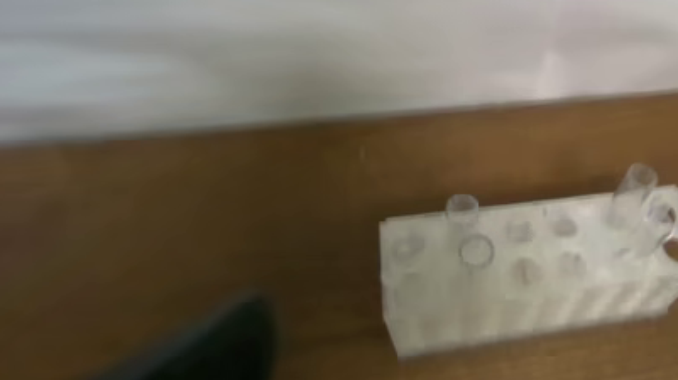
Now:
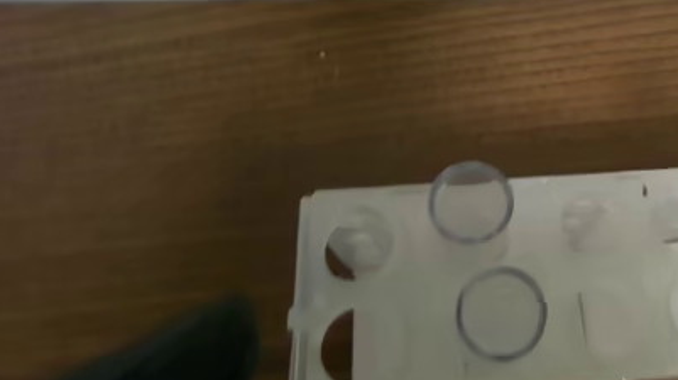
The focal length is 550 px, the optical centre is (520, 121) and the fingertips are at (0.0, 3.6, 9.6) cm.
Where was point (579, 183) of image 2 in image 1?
[514, 207]
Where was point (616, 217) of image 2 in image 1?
[533, 225]
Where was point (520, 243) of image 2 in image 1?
[486, 238]
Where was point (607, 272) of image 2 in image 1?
[529, 250]
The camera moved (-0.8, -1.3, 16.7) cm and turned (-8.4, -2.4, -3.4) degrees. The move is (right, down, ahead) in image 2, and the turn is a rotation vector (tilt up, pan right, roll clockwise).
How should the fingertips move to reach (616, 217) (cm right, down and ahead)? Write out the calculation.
Same point in image 1: (533, 225)
Lens distortion: small
Corrected for the turn = (533, 225) rotated by (8.4, 2.4, 3.4) degrees = (552, 145)
Parallax in y = 145 - 217 = -72 px
Pixels from centre = 145 - 121 = 24 px
Depth = (focal length * move down - pixels from centre * move ahead) / parallax = (550 * (-1.3) - 24 * 16.7) / (-72) = (-715 - 400.8) / (-72) = -1115.8 / (-72) = 15.5 cm
Right of the camera = (x - centre x) * depth / focal length = (616 - 520) * 15.5 / 550 = 2.7 cm
Down from the camera = (y - centre y) * depth / focal length = (217 - 121) * 15.5 / 550 = 2.7 cm
Offset = (right, down, depth) - fingertips = (2.7, 2.7, 15.5) - (0.0, 3.6, 9.6) = (2.7, -0.9, 5.9) cm
Would the fingertips close on that exact spot? no
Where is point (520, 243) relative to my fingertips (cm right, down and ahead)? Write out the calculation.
Same point in image 1: (486, 238)
Lens distortion: small
Corrected for the turn = (486, 238) rotated by (8.4, 2.4, 3.4) degrees = (505, 154)
Parallax in y = 154 - 243 = -89 px
Pixels from centre = 154 - 121 = 33 px
Depth = (focal length * move down - pixels from centre * move ahead) / parallax = (550 * (-1.3) - 33 * 16.7) / (-89) = (-715 - 551.1) / (-89) = -1266.1 / (-89) = 14.2 cm
Right of the camera = (x - centre x) * depth / focal length = (520 - 520) * 14.2 / 550 = 0.0 cm
Down from the camera = (y - centre y) * depth / focal length = (243 - 121) * 14.2 / 550 = 3.1 cm
Offset = (right, down, depth) - fingertips = (0.0, 3.1, 14.2) - (0.0, 3.6, 9.6) = (0.0, -0.5, 4.6) cm
Would the fingertips close on that exact spot? no
